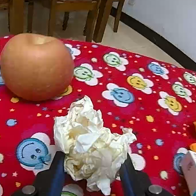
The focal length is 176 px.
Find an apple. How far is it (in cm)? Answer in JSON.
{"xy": [36, 67], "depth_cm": 14.2}
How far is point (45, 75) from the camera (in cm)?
14.8
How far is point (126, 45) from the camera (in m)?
1.55
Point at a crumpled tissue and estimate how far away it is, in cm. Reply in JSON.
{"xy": [91, 142], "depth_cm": 10.0}
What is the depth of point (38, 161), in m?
0.13
